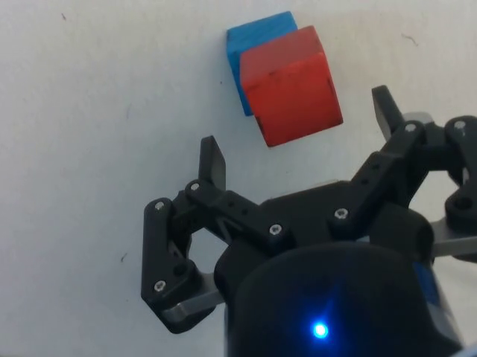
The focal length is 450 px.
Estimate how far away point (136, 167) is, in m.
0.412
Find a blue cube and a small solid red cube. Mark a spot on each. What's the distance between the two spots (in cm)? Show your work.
Blue cube: pixel (250, 35), depth ≈ 31.1 cm
Small solid red cube: pixel (285, 76), depth ≈ 24.8 cm
Gap across the image ≈ 4.7 cm
Depth gap = 31.1 - 24.8 = 6.3 cm
Total distance = √(gap across the image² + depth gap²) = √(4.7² + 6.3²) = 7.9 cm
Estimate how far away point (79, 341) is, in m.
0.566
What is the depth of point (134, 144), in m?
0.398
